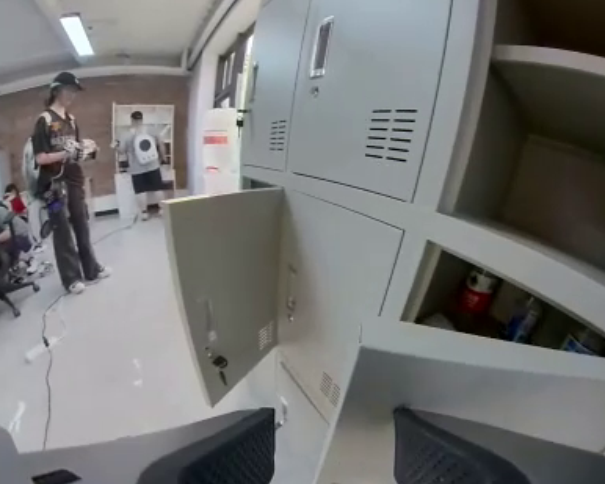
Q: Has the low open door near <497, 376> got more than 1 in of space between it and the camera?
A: Yep
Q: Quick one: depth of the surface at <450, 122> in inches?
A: 7.8
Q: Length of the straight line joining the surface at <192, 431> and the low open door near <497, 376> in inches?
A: 4.6
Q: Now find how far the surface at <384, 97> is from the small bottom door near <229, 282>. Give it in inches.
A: 14.1
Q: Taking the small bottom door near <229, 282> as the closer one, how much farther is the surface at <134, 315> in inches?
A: 39.9
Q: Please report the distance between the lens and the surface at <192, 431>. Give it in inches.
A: 2.3
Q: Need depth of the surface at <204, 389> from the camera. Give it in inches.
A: 15.4
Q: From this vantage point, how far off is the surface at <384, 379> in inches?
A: 3.1
